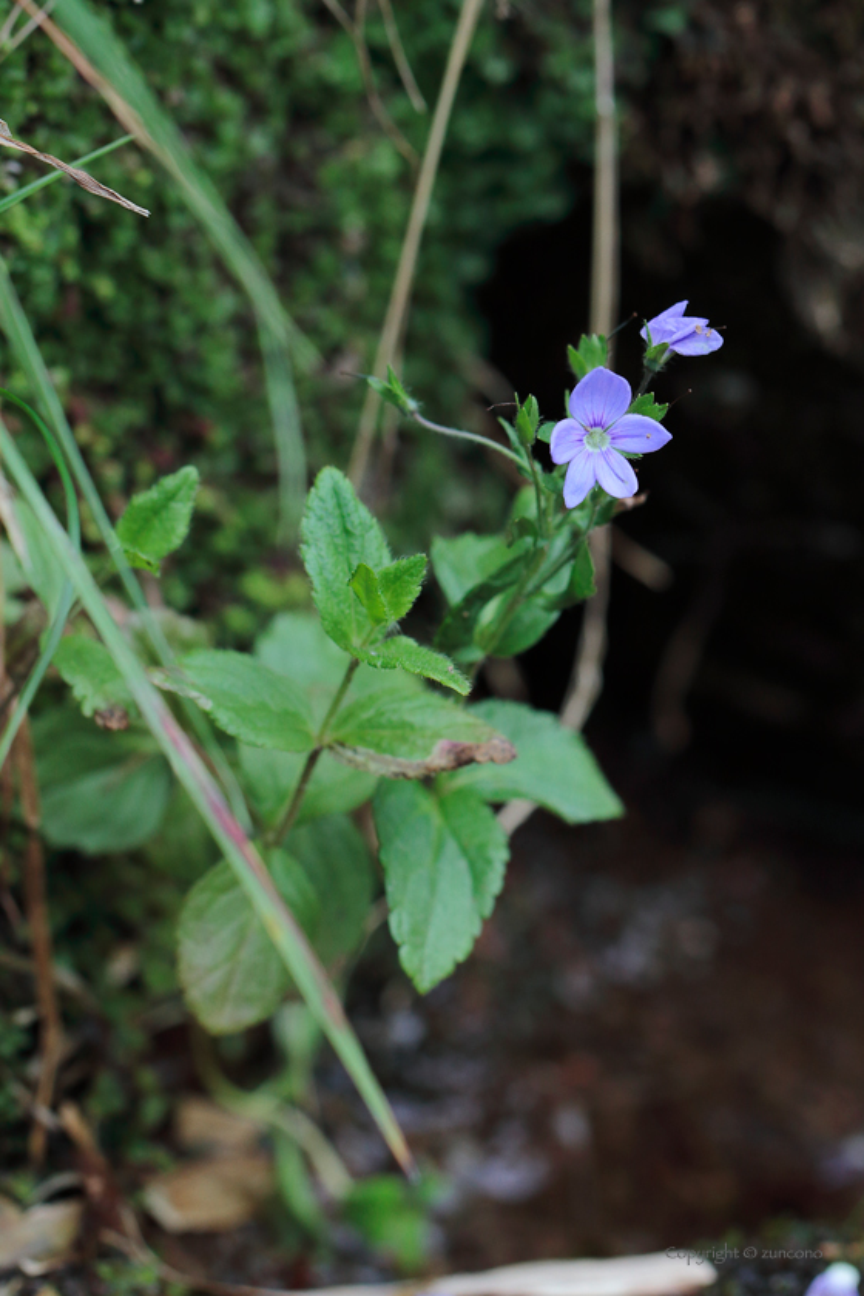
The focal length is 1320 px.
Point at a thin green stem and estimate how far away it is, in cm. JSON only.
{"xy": [313, 758], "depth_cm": 11.4}
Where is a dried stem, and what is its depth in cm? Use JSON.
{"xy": [37, 937], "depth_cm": 13.1}
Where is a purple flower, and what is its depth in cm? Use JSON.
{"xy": [602, 437], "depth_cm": 10.1}
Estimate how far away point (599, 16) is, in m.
0.163
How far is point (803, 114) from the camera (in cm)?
17.4
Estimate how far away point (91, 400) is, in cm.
14.4
